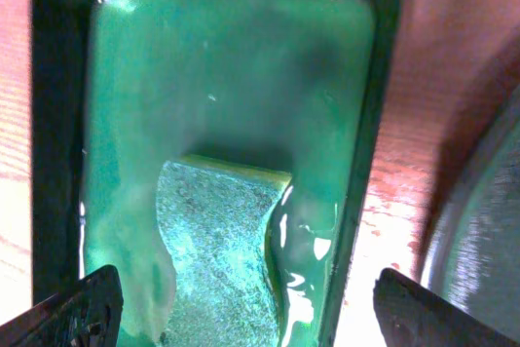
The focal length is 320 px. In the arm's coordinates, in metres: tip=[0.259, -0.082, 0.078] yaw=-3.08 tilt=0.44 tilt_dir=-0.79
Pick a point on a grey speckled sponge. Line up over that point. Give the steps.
Grey speckled sponge: pixel (218, 196)
Where the gripper would land: (292, 212)
Gap right in the image: about -0.034 m
Gap up in the image: about 0.012 m
Image right, in the arm's axes = (cos(yaw), sin(yaw)) = (cos(-3.08), sin(-3.08)) = (-0.998, -0.062)
Image up, in the arm's axes = (-sin(yaw), cos(yaw)) = (0.062, -0.998)
Move = gap right * image right + gap up * image up = -0.034 * (-0.998, -0.062) + 0.012 * (0.062, -0.998) = (0.035, -0.010) m
Goal = tip + move = (0.259, -0.082) + (0.035, -0.010) = (0.294, -0.092) m
Length of the move = sqrt(0.035^2 + (-0.010)^2) = 0.036 m
Lined up before moving (within 0.02 m)? 0.036 >= 0.02, so no
